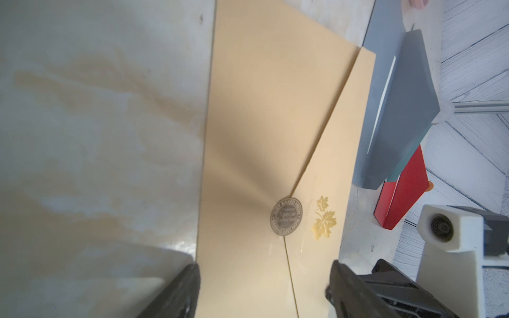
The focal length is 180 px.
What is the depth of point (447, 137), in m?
0.650
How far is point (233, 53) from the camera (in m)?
0.081
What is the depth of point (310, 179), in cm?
12.7
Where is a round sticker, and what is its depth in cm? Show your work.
Pixel: (286, 216)
Edges: (286, 197), (286, 235)
Apparent size = 235 - 197 = 38 px
Real size ≈ 2.7 cm
Distance = focal length × real size / apparent size = 180 × 2.7 / 38 = 12.8 cm
